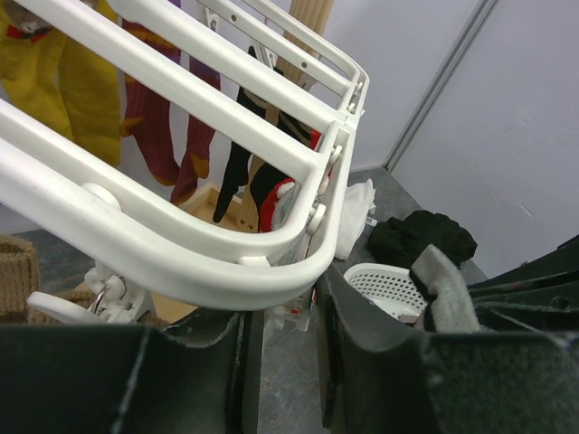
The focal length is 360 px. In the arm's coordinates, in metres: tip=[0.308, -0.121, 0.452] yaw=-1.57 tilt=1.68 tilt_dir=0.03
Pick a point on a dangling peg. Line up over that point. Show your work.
Dangling peg: pixel (294, 312)
Where the gripper would land: (290, 262)
Offset right in the image ≈ 0.007 m
Offset up in the image ≈ -0.012 m
Image right, in the arm's axes = (cos(yaw), sin(yaw)) = (cos(-1.57), sin(-1.57)) = (0.001, -1.000)
Image up, in the arm's axes = (-sin(yaw), cos(yaw)) = (1.000, 0.001)
Move = offset right × image right + offset up × image up = 0.007 × (0.001, -1.000) + (-0.012) × (1.000, 0.001) = (-0.012, -0.007) m
New position = tip + move = (0.308, -0.121) + (-0.012, -0.007) = (0.296, -0.128) m
Distance to move = √((-0.012)² + (-0.007)²) = 0.014 m
Lined up before the move (within 0.02 m)? 0.014 < 0.02, so yes
